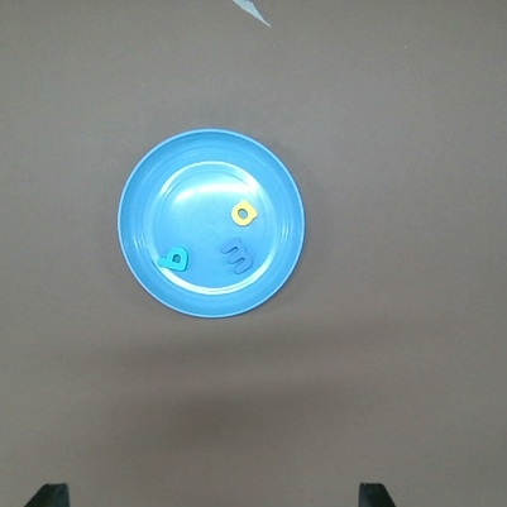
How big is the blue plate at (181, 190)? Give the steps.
Real size ≈ 19.9 cm
Opposite edges: (211, 129), (211, 317)
Apparent size = 317 - 129 = 188 px
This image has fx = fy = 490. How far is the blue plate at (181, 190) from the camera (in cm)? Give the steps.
Distance from the camera = focal length * real size / apparent size = 490 * 19.9 / 188 = 51.9 cm
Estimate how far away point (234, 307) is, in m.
0.54
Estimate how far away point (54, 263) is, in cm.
54.6
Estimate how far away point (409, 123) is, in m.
0.53
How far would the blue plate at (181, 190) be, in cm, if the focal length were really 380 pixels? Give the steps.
Distance from the camera = focal length * real size / apparent size = 380 * 19.9 / 188 = 40.2 cm
